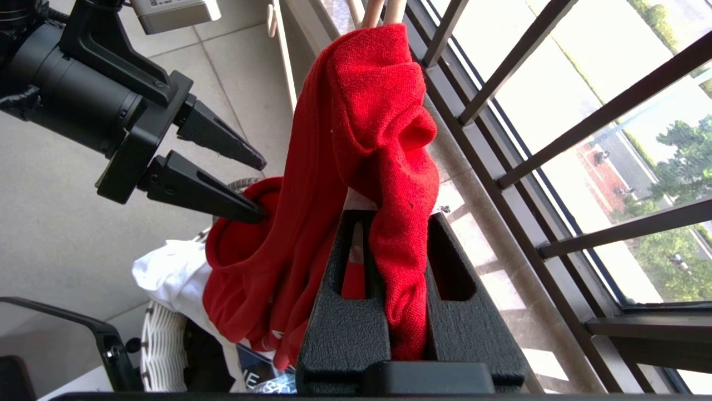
[request] Range to point (69, 88)? Round it.
[reply] about 21cm
[request] Which lies at the greater depth: point (134, 315) or point (211, 82)?
[reply] point (211, 82)
[request] In this picture, how far from the camera is point (534, 28)? Round it.
[reply] about 40cm
[request] What's the 3D distance point (69, 88) to point (649, 330)? Round it.
[reply] about 65cm
[request] Would point (569, 350) be farther from the viewpoint than point (649, 330)? (Y/N)
[reply] Y
